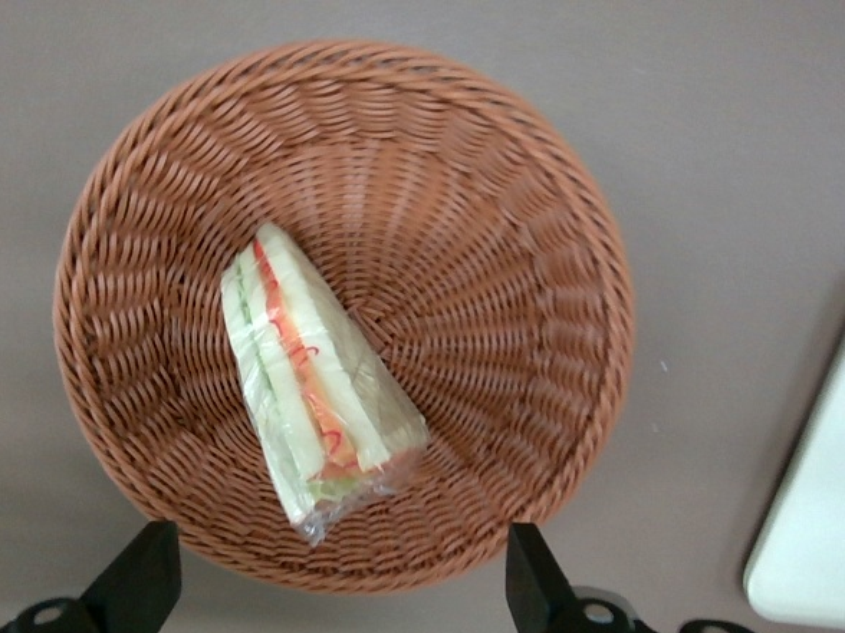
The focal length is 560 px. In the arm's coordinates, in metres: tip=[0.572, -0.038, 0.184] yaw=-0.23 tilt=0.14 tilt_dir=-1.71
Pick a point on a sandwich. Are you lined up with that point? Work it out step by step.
Sandwich: pixel (309, 389)
Spot straight below the gripper: (355, 437)
Gap right in the picture ≈ -0.019 m
Gap up in the picture ≈ 0.013 m
Picture right, in the arm's axes = (cos(yaw), sin(yaw)) = (cos(-0.23), sin(-0.23)) = (0.974, -0.228)
Picture up, in the arm's axes = (-sin(yaw), cos(yaw)) = (0.228, 0.974)
Move = gap right · picture right + gap up · picture up = -0.019 · (0.974, -0.228) + 0.013 · (0.228, 0.974) = (-0.016, 0.017) m
Goal = tip + move = (0.572, -0.038) + (-0.016, 0.017) = (0.556, -0.021) m
Distance to move = √((-0.016)² + 0.017²) = 0.023 m
Lined up (within 0.02 m)? 0.023 ≥ 0.02, so no
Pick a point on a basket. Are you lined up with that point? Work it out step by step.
Basket: pixel (500, 217)
Spot straight below the gripper: (355, 437)
Gap right in the picture ≈ 0.077 m
Gap up in the picture ≈ 0.078 m
Picture right, in the arm's axes = (cos(yaw), sin(yaw)) = (cos(-0.23), sin(-0.23)) = (0.974, -0.228)
Picture up, in the arm's axes = (-sin(yaw), cos(yaw)) = (0.228, 0.974)
Move = gap right · picture right + gap up · picture up = 0.077 · (0.974, -0.228) + 0.078 · (0.228, 0.974) = (0.093, 0.058) m
Goal = tip + move = (0.572, -0.038) + (0.093, 0.058) = (0.665, 0.020) m
Distance to move = √(0.093² + 0.058²) = 0.110 m
Lined up (within 0.02 m)? 0.110 ≥ 0.02, so no
